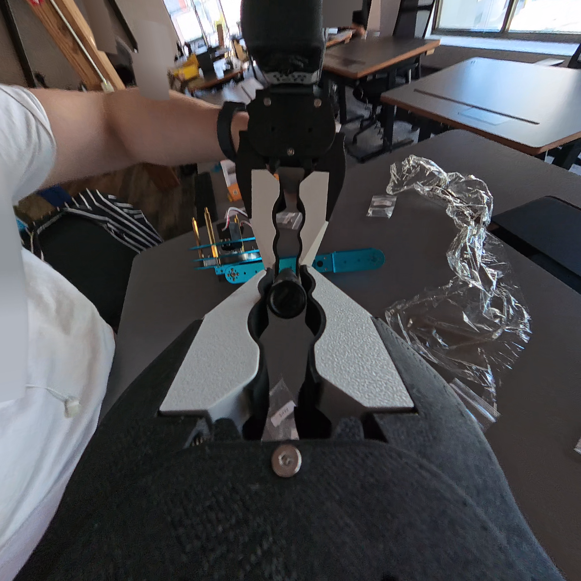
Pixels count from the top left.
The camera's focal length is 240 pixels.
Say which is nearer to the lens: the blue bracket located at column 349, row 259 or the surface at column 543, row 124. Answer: The blue bracket located at column 349, row 259.
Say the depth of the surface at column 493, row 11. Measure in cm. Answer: Approximately 286.2 cm.
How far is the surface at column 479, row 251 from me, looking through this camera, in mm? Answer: The depth is 324 mm.
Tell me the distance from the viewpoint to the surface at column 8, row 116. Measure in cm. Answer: The camera is 25.3 cm from the surface at column 8, row 116.
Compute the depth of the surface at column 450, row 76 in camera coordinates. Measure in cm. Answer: I'd say 168.8 cm.
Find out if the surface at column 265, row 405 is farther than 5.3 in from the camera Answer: yes
